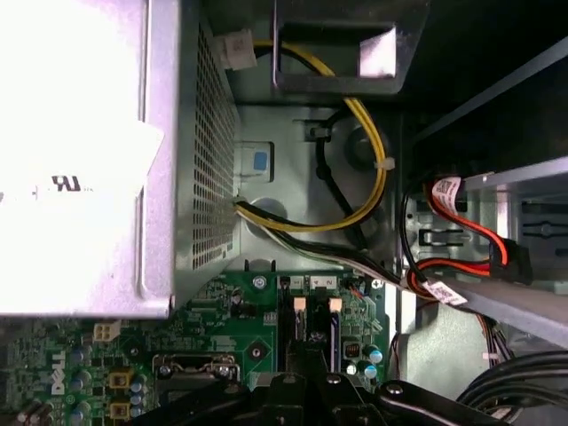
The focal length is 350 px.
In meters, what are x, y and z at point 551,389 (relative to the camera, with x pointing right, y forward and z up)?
(0.118, 0.153, -0.076)

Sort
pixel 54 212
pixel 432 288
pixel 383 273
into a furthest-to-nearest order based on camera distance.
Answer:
1. pixel 383 273
2. pixel 432 288
3. pixel 54 212

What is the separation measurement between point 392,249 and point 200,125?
16.7 centimetres

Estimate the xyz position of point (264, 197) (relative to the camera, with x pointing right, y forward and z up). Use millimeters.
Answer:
(-12, 231, 13)

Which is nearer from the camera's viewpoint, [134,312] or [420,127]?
[134,312]

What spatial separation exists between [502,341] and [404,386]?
0.12m

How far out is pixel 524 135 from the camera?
12.5 centimetres

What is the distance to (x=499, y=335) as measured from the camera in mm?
188

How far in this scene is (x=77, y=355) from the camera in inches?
8.39

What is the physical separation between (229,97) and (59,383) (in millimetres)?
200

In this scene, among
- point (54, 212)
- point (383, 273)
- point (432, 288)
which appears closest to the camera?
point (54, 212)

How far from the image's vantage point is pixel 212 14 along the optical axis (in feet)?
0.38

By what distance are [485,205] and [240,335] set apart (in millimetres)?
180

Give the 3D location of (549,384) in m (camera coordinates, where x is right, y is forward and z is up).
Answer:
(0.119, 0.156, -0.075)

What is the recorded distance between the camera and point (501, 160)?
0.14 metres

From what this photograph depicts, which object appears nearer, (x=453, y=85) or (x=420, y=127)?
(x=453, y=85)

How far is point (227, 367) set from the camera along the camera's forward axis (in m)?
0.21

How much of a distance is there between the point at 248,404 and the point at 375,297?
0.466 feet

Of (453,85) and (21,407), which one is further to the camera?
(21,407)

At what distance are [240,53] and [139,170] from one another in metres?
0.08

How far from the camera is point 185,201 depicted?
0.289 feet

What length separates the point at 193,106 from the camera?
9.4 centimetres

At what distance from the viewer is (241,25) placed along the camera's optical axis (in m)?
0.12
